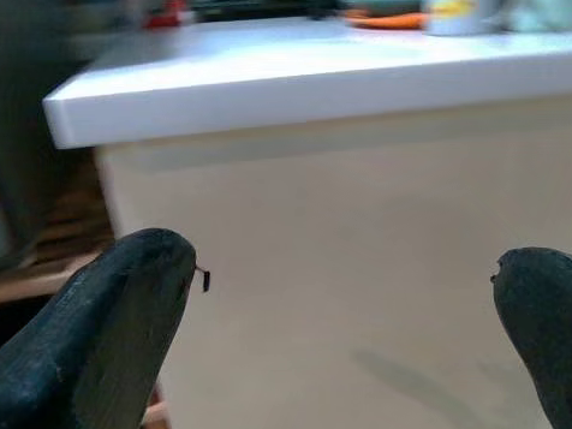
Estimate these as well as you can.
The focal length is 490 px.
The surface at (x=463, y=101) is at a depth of 0.375 m.
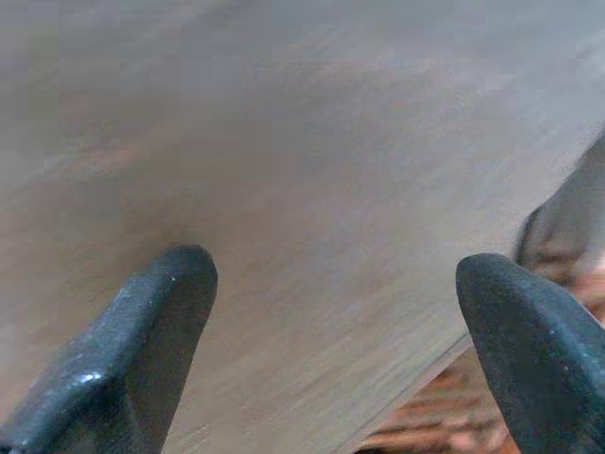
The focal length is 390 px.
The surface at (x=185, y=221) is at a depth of 0.095 m.
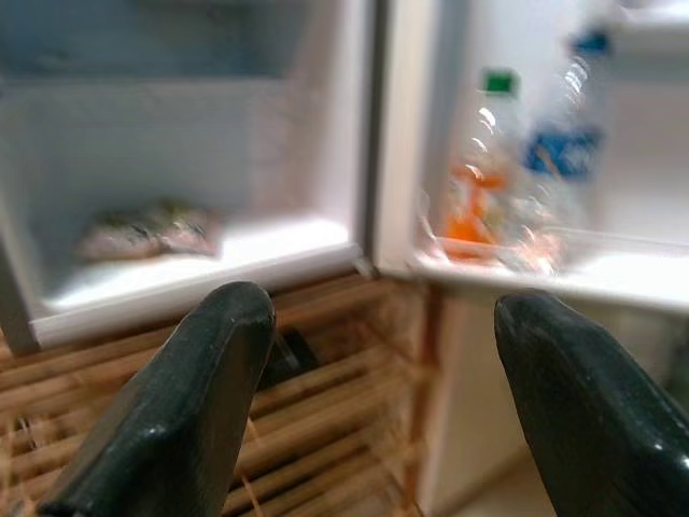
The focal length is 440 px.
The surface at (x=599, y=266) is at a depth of 0.406 m.
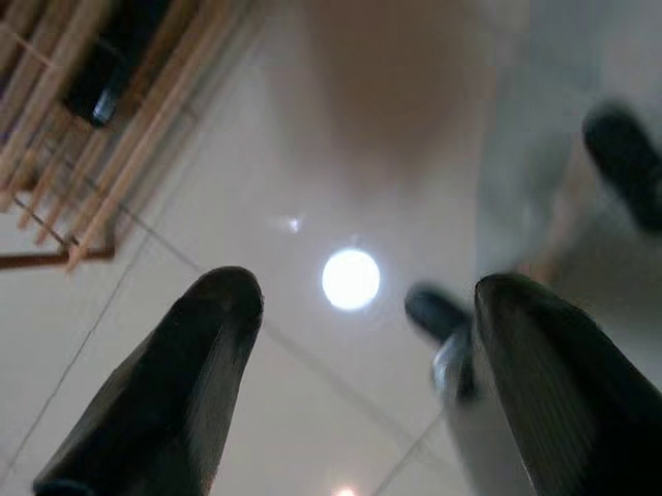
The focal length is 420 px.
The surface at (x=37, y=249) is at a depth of 0.660 m.
